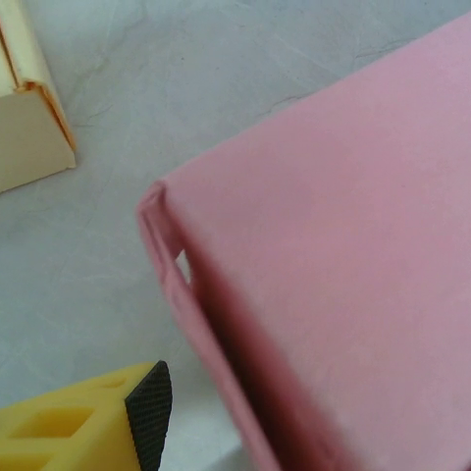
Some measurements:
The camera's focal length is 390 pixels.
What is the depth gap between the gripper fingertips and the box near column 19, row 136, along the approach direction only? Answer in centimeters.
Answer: 3.5
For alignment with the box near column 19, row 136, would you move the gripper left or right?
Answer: left
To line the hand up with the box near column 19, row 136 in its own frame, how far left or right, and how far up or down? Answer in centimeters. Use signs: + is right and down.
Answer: (-6.9, -5.2)
